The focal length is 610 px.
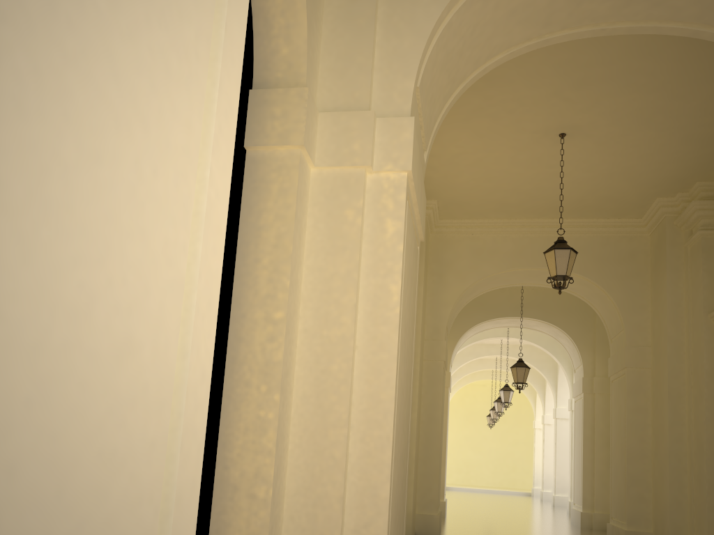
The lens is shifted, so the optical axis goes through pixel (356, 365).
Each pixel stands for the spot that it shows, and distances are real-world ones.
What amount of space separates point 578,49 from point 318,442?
626 centimetres

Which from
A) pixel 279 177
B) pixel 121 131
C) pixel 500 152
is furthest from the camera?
pixel 500 152

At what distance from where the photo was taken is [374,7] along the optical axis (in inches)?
183

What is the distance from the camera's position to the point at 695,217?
10.7m

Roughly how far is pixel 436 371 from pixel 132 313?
1202cm

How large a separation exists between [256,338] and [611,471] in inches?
437

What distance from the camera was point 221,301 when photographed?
13.0 feet

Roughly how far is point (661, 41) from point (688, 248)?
4856 millimetres

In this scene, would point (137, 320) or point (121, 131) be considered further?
point (137, 320)

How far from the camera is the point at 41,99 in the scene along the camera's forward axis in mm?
693

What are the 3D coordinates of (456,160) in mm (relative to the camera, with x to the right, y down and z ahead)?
(1699, -3496, 10441)

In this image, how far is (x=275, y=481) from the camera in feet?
12.9

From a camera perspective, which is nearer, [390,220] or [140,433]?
[140,433]

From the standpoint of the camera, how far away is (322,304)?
433cm

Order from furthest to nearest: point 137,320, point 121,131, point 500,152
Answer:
point 500,152 → point 137,320 → point 121,131

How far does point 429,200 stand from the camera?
39.7 feet

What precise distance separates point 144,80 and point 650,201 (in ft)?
40.8

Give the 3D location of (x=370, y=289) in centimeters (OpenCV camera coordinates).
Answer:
(10, -54, 440)

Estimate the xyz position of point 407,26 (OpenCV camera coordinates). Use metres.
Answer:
(0.39, -2.59, 4.67)

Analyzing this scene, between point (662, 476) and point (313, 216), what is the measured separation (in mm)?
9424

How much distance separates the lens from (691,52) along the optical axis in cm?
742

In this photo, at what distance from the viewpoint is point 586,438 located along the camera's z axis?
16296 millimetres
